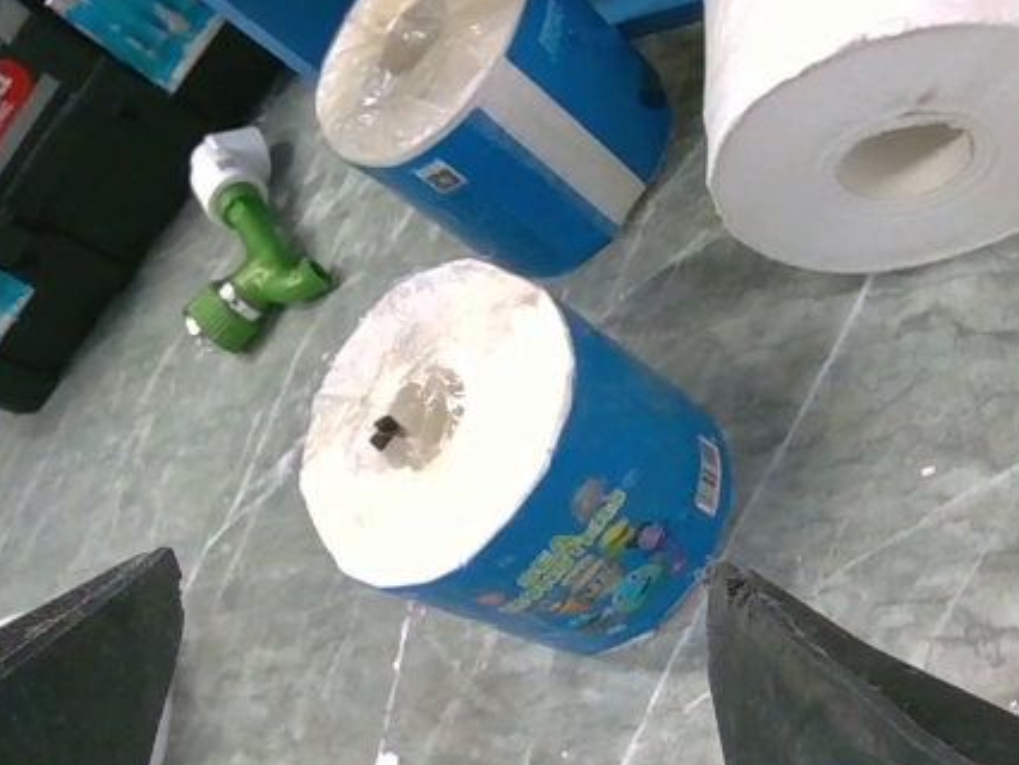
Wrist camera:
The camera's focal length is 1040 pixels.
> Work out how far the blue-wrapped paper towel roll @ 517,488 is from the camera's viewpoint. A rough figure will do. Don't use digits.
twenty-nine centimetres
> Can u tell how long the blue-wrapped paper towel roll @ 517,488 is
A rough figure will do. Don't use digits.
fourteen centimetres
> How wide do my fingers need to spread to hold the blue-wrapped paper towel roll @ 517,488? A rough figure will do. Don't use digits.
ten centimetres
